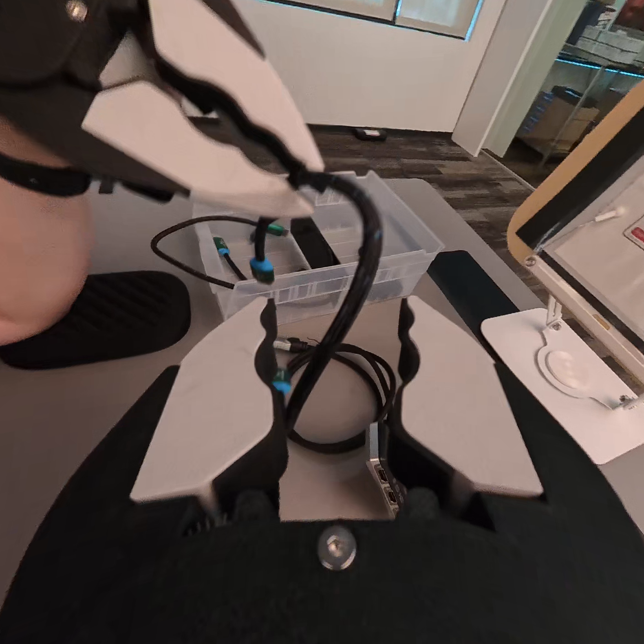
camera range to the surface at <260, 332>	10.6 cm
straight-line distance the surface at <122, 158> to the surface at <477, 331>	47.9 cm
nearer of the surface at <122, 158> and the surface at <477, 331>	The surface at <122, 158>
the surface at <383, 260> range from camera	40.1 cm
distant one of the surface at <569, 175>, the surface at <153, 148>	The surface at <569, 175>
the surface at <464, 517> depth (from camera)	6.4 cm
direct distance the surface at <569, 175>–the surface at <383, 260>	23.4 cm
